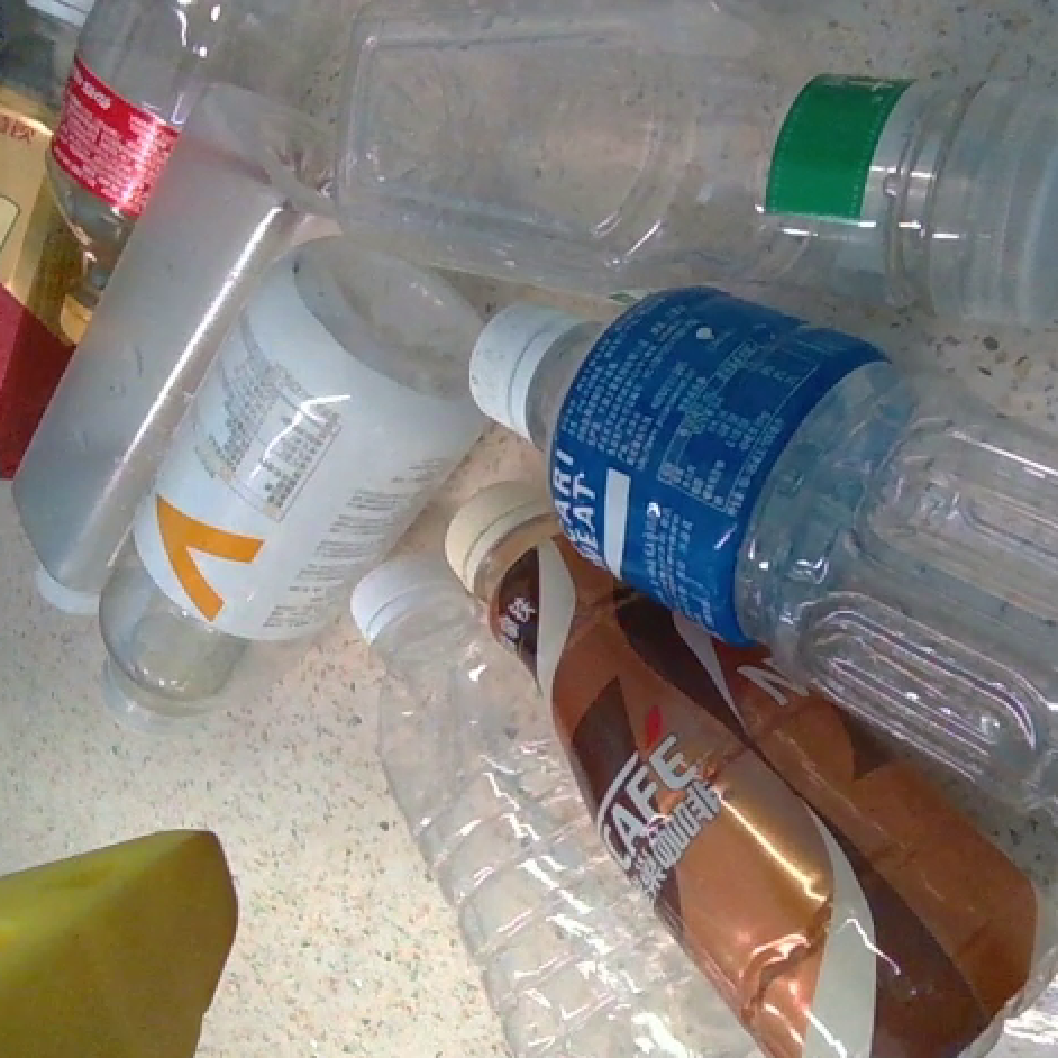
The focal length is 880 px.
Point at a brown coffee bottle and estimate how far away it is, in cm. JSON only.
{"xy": [762, 879], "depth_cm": 15.4}
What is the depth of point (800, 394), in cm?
14.9
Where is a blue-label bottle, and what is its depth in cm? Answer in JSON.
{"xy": [695, 461], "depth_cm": 15.2}
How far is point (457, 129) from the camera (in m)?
0.188
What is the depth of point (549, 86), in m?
0.176
